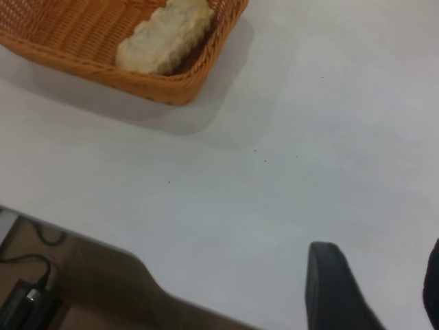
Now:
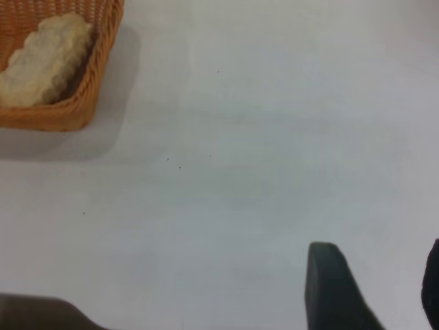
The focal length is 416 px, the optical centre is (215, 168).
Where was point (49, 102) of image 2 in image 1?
[163, 74]
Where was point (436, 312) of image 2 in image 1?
on the gripper
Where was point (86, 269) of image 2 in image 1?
[161, 234]
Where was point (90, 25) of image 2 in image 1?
[212, 11]
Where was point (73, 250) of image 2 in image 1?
[153, 213]
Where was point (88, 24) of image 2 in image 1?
[211, 10]
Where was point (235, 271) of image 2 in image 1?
[299, 273]
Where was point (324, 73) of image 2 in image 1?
[435, 100]
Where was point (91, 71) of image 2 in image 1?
[208, 52]
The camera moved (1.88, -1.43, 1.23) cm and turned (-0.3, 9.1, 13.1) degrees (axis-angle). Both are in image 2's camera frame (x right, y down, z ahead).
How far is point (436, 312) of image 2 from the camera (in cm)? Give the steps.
Same point in image 1: it moves with the camera, so can't triangulate
Depth by eye ~ 12.3 cm
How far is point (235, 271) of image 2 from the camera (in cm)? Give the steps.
Same point in image 1: (299, 273)
Lens distortion: small
Corrected for the turn = (299, 273) rotated by (0.3, -9.1, -13.1) degrees = (253, 254)
Shift in x = 253 - 235 = 18 px
Pixels from centre = 253 - 215 = 38 px
Depth = (focal length * move right - pixels from centre * move ahead) / shift = (416 * 1.88 - 38 * 1.23) / 18 = (782.08 - 46.74) / 18 = 735.34 / 18 = 40.9 cm
